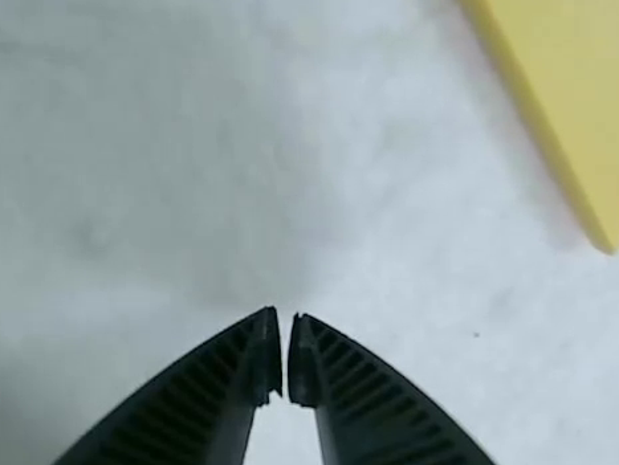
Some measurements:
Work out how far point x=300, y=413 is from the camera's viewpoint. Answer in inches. 5.7 in
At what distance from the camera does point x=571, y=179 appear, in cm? 12.4 cm
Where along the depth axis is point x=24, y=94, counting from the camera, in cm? 11.9 cm
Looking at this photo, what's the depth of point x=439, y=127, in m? 0.125 m
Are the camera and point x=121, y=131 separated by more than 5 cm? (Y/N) Y
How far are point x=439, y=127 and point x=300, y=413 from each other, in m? 0.075 m
